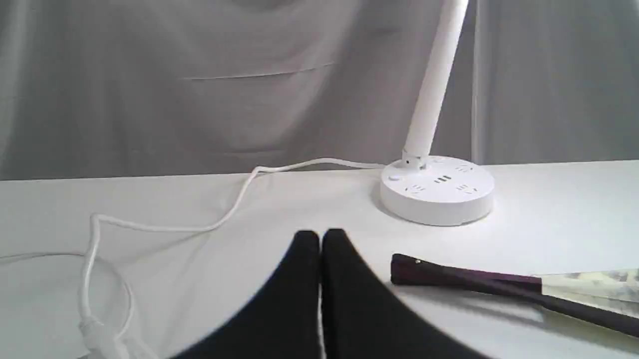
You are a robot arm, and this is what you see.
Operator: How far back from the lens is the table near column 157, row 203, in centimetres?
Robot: Looks like 62.9 centimeters.
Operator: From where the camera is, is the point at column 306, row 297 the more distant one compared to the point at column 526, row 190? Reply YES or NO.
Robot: NO.
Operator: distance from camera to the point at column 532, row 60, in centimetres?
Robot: 135.6 centimeters from the camera.
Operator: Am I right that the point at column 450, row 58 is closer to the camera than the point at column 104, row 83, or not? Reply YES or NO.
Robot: YES.
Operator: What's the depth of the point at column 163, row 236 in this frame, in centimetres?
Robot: I'd say 54.9 centimeters.
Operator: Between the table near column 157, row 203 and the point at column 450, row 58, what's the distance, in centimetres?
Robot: ~43.1 centimeters
